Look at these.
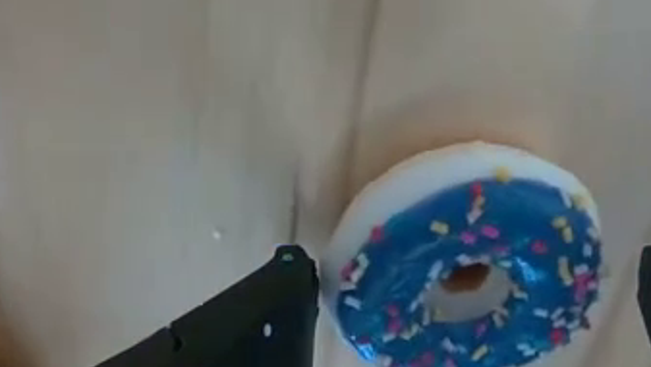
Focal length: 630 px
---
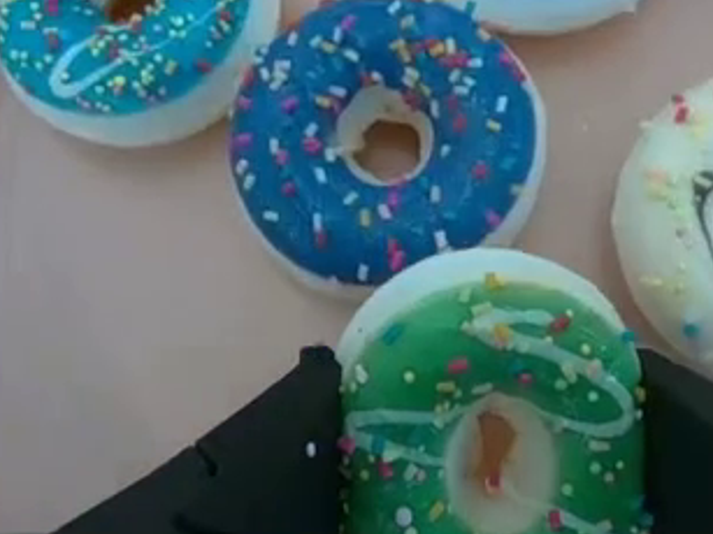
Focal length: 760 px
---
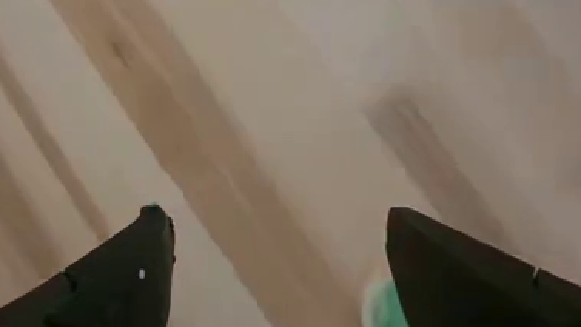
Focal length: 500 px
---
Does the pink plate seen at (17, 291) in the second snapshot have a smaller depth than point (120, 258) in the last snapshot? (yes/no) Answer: No
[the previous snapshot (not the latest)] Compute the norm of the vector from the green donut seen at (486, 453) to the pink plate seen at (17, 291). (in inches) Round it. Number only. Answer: 3
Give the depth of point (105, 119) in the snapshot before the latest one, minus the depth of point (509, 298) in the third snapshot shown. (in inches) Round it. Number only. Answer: 2
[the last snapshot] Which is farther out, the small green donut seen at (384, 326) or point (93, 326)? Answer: small green donut seen at (384, 326)
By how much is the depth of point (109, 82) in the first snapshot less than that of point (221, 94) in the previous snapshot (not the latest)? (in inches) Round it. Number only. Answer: 1
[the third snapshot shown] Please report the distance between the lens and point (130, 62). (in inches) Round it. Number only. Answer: 9
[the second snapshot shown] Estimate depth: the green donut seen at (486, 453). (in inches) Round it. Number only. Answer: 4
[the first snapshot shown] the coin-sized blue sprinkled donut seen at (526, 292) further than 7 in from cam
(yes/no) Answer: No
